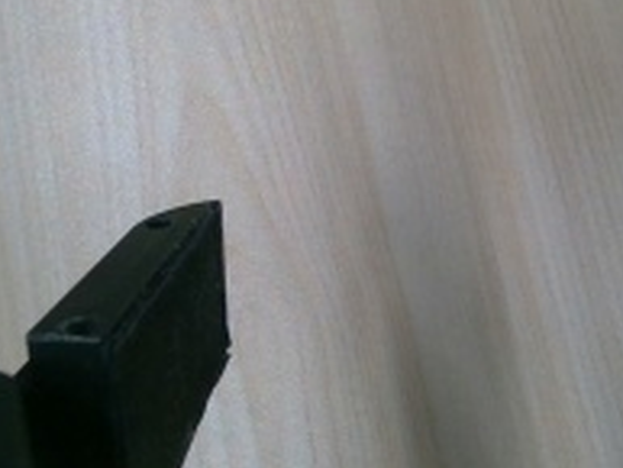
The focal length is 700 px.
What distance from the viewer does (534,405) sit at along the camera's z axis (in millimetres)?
153

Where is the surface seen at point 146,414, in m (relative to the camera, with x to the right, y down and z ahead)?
(-0.017, 0.019, 0.077)

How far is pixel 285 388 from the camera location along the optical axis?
0.524 ft

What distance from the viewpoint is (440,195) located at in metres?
0.16

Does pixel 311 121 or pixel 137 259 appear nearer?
pixel 137 259

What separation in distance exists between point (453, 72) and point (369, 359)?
69mm

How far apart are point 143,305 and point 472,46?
11.2 centimetres

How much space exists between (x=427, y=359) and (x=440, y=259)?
0.02m

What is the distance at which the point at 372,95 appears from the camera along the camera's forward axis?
162 mm

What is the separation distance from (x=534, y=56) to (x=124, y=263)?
0.372ft

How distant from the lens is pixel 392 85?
16.2 cm

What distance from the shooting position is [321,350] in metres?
0.16

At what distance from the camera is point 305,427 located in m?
0.16

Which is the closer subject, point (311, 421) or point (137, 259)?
point (137, 259)

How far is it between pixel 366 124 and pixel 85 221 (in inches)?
2.70

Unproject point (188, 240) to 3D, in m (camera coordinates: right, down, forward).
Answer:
(-0.015, 0.001, 0.090)

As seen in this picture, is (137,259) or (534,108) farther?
(534,108)

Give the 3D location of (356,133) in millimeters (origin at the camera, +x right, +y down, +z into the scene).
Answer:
(11, -23, 162)

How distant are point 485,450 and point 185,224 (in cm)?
9.4

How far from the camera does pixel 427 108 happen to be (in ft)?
0.53

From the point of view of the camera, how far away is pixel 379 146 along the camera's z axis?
0.528ft
